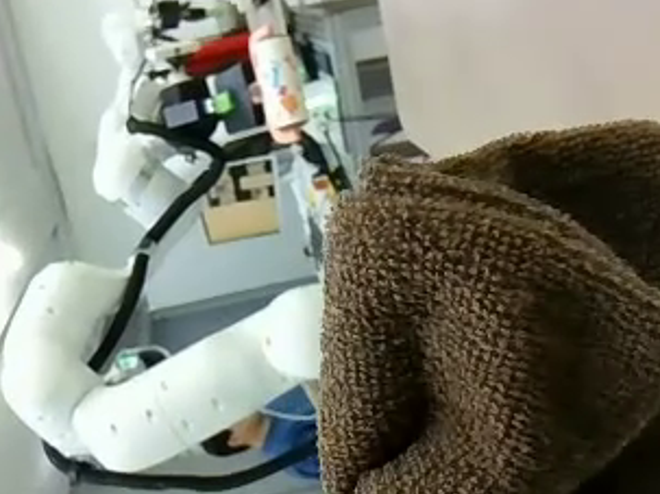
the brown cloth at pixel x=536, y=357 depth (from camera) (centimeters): 10
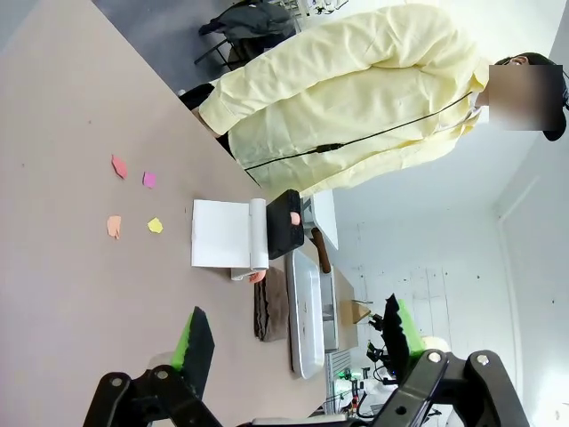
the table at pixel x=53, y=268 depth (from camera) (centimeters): 22
